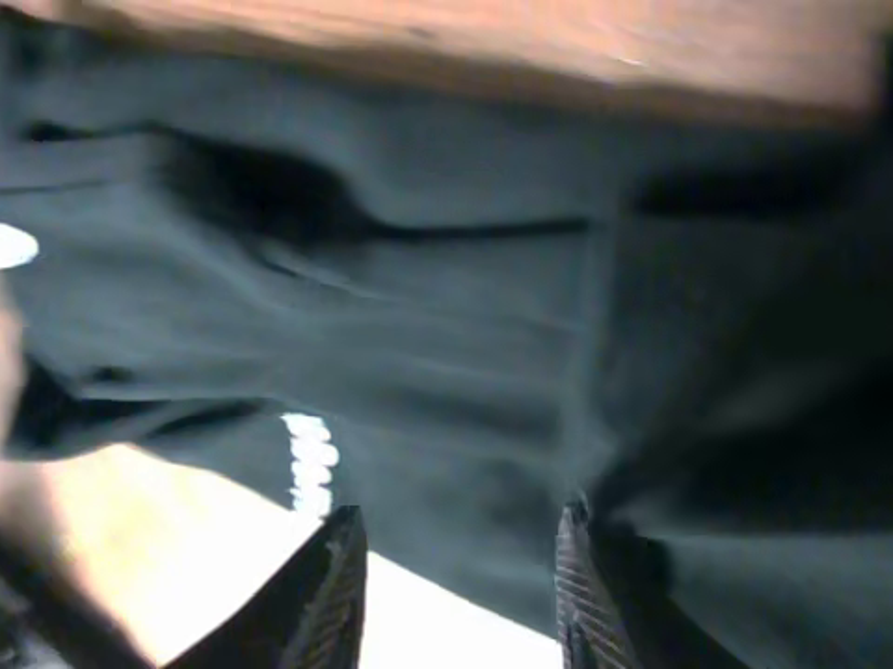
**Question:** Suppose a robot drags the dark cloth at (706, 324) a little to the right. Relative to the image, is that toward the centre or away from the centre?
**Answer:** away from the centre

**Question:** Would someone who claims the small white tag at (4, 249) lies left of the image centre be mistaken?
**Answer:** no

